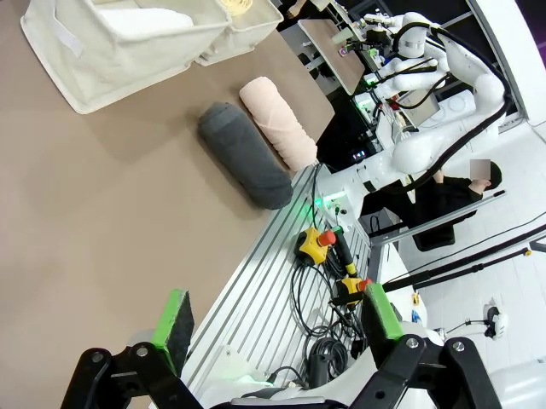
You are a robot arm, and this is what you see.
Is distance camera to the spot at (369,146) smaller than 0.9 m? Write 1 for yes and 0 for no.
=> 0
Measure the grey towel @ (244,156) to the spot at (28,326), straight line. Use m.
=> 0.387 m
How far back from the lens is the grey towel @ (244,156)? Use m.
=> 0.488 m
closer one? the spot at (74,258) / the spot at (152,24)
=> the spot at (74,258)
What's the z-distance of the spot at (145,145) from the camera? Use m.
=> 0.411 m
